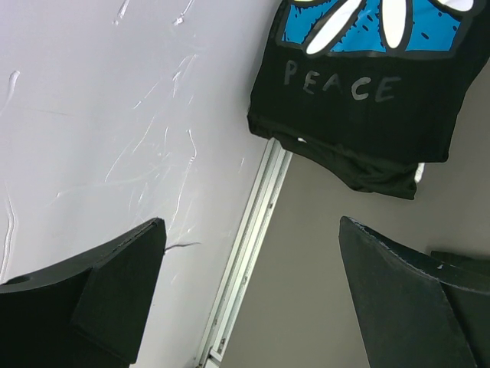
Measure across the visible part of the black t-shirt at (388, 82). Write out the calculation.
Real span ≈ 22.4 cm
Edges: (256, 82), (471, 82)
Span in the image = 471 − 256 = 215 px
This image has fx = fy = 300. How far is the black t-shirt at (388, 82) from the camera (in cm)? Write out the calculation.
Depth = focal length × real span / span in the image = 300 × 22.4 / 215 = 31.3 cm
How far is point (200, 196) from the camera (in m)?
0.409
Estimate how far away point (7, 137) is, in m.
0.208
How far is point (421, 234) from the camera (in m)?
0.340
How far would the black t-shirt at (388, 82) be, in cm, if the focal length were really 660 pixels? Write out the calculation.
Depth = focal length × real span / span in the image = 660 × 22.4 / 215 = 68.8 cm
